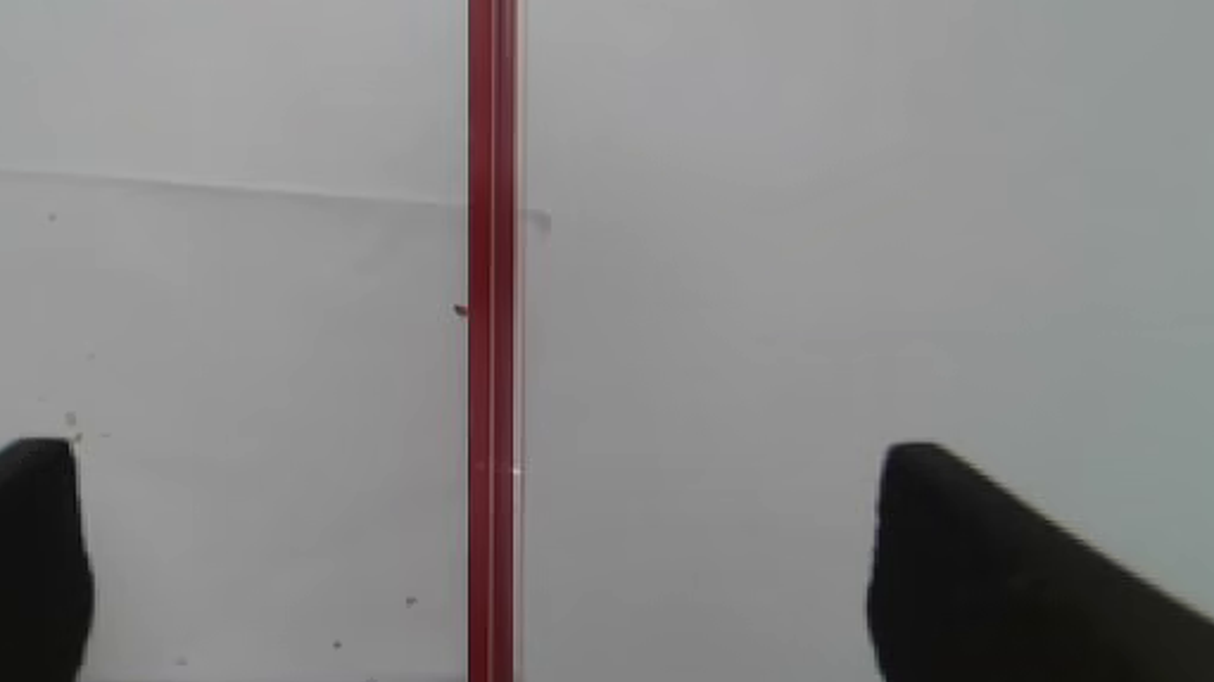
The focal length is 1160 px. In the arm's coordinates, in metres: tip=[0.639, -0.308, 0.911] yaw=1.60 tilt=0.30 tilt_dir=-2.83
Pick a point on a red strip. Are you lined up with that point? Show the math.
Red strip: at (495, 224)
Spot straight below the gripper: (528, 299)
Error right in the image ≈ -0.008 m
Error up in the image ≈ 0.016 m
Image right, in the arm's axes = (cos(yaw), sin(yaw)) = (cos(1.60), sin(1.60)) = (-0.029, 1.000)
Image up, in the arm's axes = (-sin(yaw), cos(yaw)) = (-1.000, -0.029)
Move = error right * image right + error up * image up = -0.008 * (-0.029, 1.000) + 0.016 * (-1.000, -0.029) = (-0.016, -0.008) m
Goal = tip + move = (0.639, -0.308) + (-0.016, -0.008) = (0.623, -0.316) m
Length of the move = sqrt((-0.016)^2 + (-0.008)^2) = 0.018 m
Lined up (within 0.02 m)? 0.018 < 0.02, so yes
